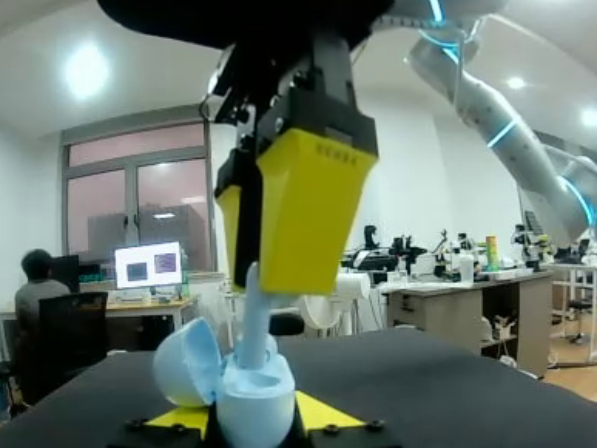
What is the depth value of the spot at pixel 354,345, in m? 0.59 meters
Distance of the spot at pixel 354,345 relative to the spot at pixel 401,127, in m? 2.70 meters
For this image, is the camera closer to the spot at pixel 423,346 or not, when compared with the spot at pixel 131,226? yes
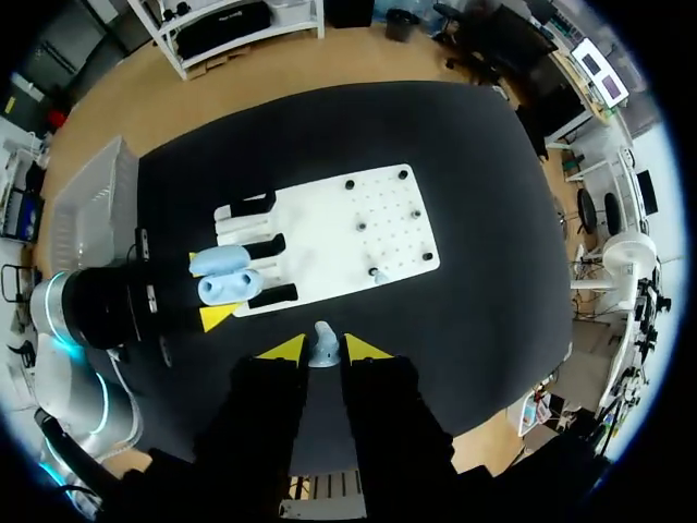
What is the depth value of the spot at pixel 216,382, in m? 0.28 meters
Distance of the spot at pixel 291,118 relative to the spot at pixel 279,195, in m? 0.14 meters
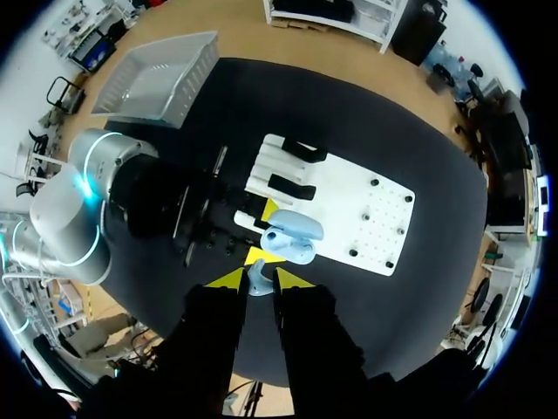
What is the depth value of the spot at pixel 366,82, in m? 1.03 meters
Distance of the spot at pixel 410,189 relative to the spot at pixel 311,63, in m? 1.33 meters
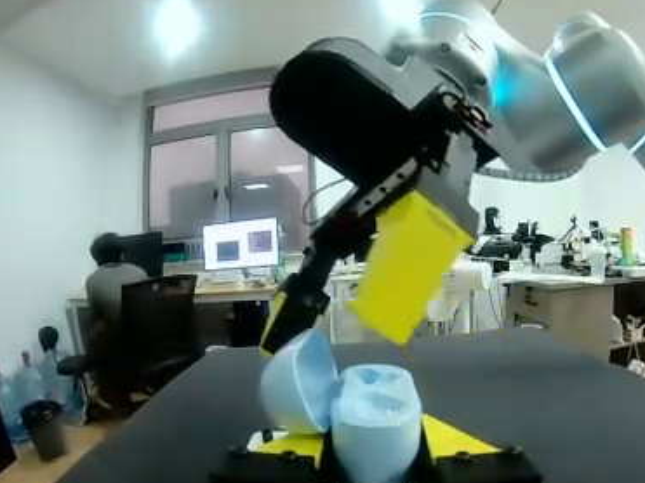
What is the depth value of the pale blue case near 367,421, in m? 0.09 meters
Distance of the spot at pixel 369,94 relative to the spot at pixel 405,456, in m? 0.16 meters
